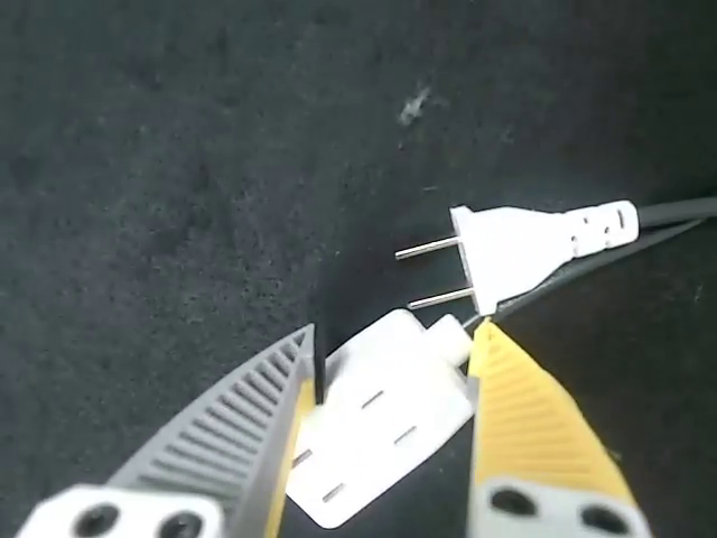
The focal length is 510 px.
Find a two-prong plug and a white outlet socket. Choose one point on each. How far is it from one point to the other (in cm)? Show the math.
Two-prong plug: at (510, 252), depth ≈ 11.1 cm
White outlet socket: at (376, 437), depth ≈ 11.8 cm
Difference in the image plane ≈ 5.1 cm
Depth difference = 11.8 − 11.1 = 0.7 cm
Distance = √(difference in the image plane² + depth difference²) = √(5.1² + 0.7²) = 5.1 cm
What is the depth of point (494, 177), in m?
0.12
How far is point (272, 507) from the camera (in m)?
0.09
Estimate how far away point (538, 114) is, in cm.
11.5
